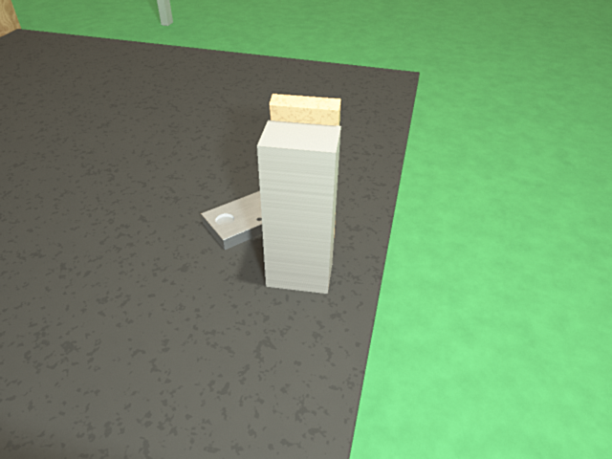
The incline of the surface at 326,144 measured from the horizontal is 0°.
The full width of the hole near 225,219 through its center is 0.027 meters.
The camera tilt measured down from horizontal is 41°.
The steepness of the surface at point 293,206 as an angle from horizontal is 90°.
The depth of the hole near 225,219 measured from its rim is 0.005 meters.
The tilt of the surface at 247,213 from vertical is 90°.
